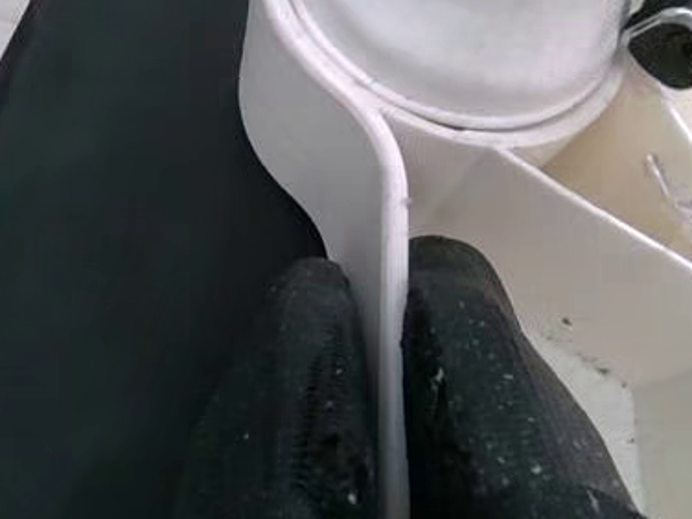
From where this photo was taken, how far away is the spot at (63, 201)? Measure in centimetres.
12.5
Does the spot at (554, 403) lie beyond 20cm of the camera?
Nope
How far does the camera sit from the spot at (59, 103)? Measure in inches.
5.2
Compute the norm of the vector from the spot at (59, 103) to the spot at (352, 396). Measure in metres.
0.095
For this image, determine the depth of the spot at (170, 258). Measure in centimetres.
12.5
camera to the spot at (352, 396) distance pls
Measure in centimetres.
6.4
